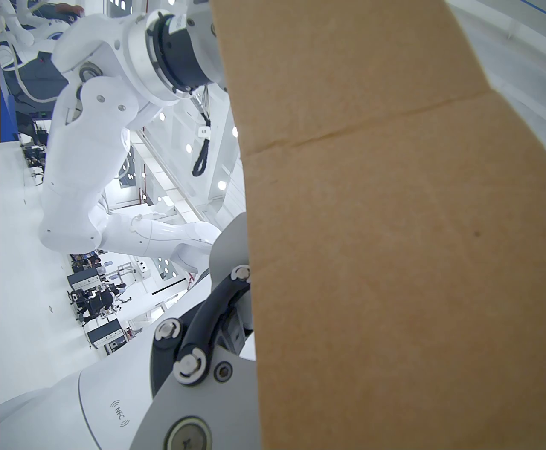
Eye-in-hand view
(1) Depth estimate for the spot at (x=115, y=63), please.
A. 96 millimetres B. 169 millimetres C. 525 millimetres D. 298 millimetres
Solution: B. 169 millimetres
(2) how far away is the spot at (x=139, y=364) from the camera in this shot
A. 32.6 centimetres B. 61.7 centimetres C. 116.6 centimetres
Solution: A. 32.6 centimetres
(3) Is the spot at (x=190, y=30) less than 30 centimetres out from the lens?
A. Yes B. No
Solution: A. Yes
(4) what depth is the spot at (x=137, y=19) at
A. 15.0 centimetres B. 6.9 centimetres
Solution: A. 15.0 centimetres
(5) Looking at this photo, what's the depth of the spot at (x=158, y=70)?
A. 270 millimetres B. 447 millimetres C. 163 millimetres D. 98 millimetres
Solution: C. 163 millimetres
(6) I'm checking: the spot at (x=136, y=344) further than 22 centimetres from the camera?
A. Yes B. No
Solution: A. Yes
